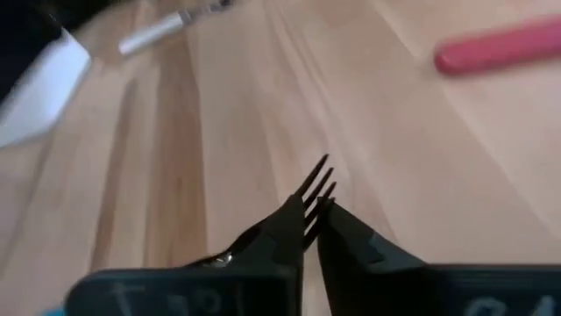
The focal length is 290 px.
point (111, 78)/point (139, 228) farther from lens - point (111, 78)
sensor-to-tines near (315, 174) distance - 14.2 cm
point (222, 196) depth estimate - 15.9 cm
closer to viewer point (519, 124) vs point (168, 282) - point (168, 282)
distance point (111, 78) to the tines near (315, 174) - 26.3 cm
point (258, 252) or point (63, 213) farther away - point (63, 213)
